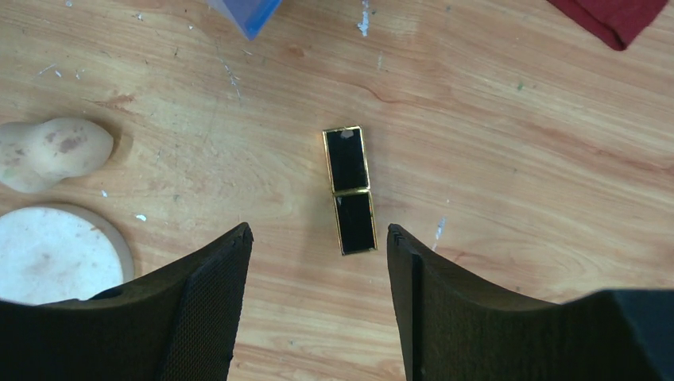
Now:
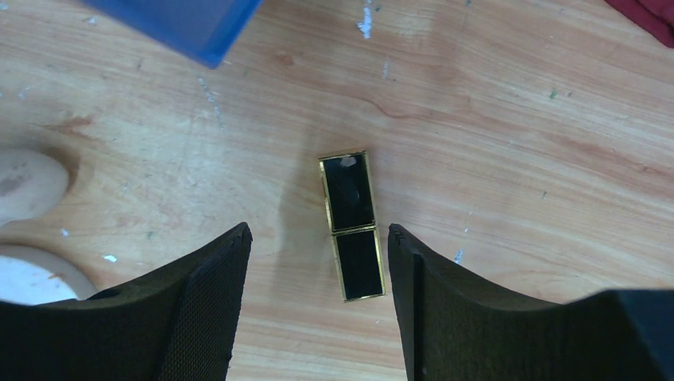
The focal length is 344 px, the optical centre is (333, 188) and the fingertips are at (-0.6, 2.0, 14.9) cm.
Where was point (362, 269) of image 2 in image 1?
[358, 225]
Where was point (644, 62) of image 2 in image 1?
[595, 61]
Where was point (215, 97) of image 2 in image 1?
[237, 81]
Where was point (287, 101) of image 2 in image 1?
[297, 86]
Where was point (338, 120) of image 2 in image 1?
[340, 103]
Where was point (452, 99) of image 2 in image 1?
[435, 88]
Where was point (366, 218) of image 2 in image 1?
[361, 182]
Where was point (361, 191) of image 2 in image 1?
[356, 159]
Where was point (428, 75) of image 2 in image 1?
[415, 67]
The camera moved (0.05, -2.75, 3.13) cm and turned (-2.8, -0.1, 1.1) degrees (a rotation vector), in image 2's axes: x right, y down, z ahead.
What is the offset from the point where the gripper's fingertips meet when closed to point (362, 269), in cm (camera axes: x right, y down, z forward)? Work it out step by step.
In image 1: (358, 225)
Lens distortion: small
With the camera's turn undone = (358, 225) rotated by (2.8, 0.1, -1.1) degrees = (359, 208)
Disparity in y = 208 − 269 = -61 px
Pixels from centre = 208 − 188 = 20 px
Depth = (focal length × move down − pixels from centre × move ahead) / disparity = (344 × (-2.75) − 20 × 3.13) / (-61) = (-946 − 62.6) / (-61) = -1008.6 / (-61) = 16.5 cm
Right of the camera = (x − centre x) × depth / focal length = (362 − 333) × 16.5 / 344 = 1.4 cm
Down from the camera = (y − centre y) × depth / focal length = (269 − 188) × 16.5 / 344 = 3.9 cm
Offset = (right, down, depth) − fingertips = (1.4, 3.9, 16.5) − (-0.6, 2.0, 14.9) = (2.0, 1.9, 1.6) cm
Between the fingers? no
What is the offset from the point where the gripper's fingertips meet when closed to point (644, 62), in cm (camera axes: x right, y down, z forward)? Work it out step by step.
In image 1: (595, 61)
Lens distortion: small
With the camera's turn undone = (595, 61) rotated by (2.8, 0.1, -1.1) degrees = (598, 36)
Disparity in x = 598 − 644 = -46 px
Pixels from centre = 598 − 333 = 265 px
Depth = (focal length × move right − pixels from centre × move ahead) / disparity = (344 × 0.05 − 265 × 3.13) / (-46) = (17.2 − 829.45) / (-46) = -812.25 / (-46) = 17.7 cm
Right of the camera ≈ 16.2 cm
Down from the camera ≈ -6.6 cm
Offset = (right, down, depth) − fingertips = (16.2, -6.6, 17.7) − (-0.6, 2.0, 14.9) = (16.8, -8.6, 2.8) cm
Between the fingers? no
